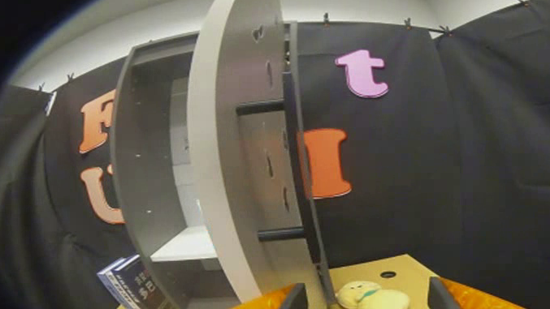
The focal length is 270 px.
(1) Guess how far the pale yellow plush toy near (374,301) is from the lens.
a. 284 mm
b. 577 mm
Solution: b
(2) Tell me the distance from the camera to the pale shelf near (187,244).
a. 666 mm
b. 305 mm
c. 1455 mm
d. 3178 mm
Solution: a
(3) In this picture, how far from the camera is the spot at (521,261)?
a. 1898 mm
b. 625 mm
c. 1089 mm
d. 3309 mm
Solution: b
